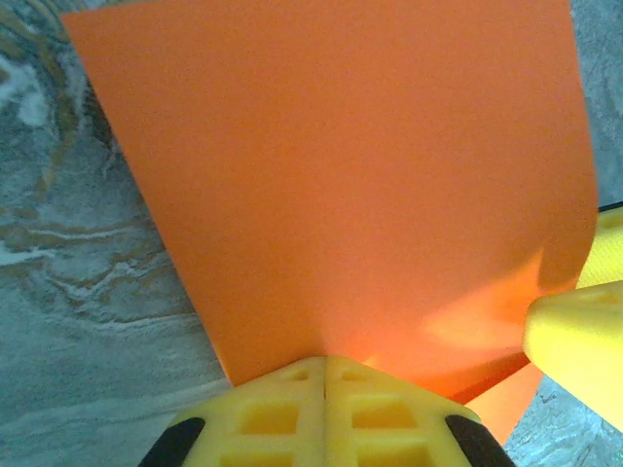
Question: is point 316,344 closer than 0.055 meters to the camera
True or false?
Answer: false

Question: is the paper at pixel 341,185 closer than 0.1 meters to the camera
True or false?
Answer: true

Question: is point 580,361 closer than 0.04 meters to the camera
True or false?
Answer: false

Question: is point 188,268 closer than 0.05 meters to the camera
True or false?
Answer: false

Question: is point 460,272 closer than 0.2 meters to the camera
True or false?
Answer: true

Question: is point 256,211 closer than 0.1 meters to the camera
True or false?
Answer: true

